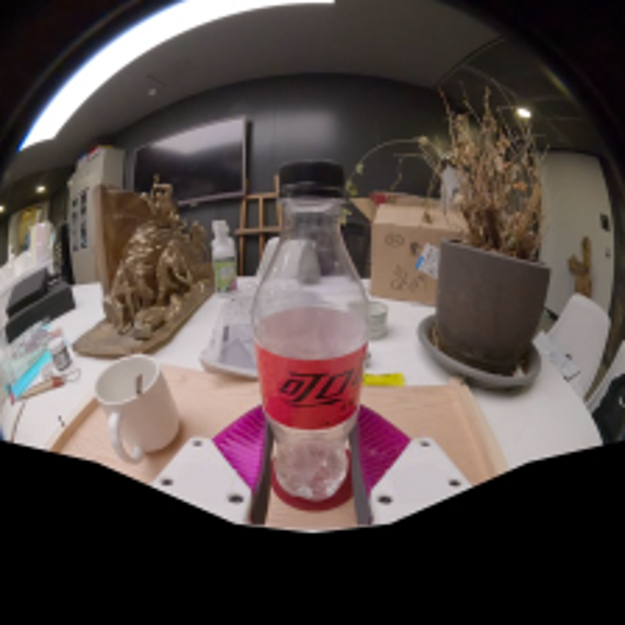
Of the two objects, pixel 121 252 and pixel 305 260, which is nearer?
pixel 305 260

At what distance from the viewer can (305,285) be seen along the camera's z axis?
0.09 m

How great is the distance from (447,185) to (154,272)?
2110mm

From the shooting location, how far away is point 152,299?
472 mm

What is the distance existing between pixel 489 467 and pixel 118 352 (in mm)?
593

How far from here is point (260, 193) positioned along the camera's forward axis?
209.5cm

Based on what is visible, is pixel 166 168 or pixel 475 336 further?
pixel 166 168

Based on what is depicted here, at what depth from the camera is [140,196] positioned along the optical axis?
52.6cm

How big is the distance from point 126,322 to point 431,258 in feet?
2.43

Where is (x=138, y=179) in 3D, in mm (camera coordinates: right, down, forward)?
(-2027, -1512, 1909)

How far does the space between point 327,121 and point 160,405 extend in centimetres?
253.3

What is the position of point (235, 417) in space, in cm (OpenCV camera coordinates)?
(-9.6, 13.0, 26.8)

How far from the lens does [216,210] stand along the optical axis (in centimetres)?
216.7

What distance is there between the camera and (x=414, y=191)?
6.720ft

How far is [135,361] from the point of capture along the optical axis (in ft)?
0.74

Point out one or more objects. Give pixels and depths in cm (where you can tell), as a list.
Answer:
- dry plant (492, 294): 26.2 cm
- clear plastic bottle (311, 313)
- white tray (235, 341): 43.3 cm
- light wooden board (419, 425): 25.1 cm
- brown figurine (146, 280)
- white cup (135, 405): 16.5 cm

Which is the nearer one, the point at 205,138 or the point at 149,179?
the point at 205,138

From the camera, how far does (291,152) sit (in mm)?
1952
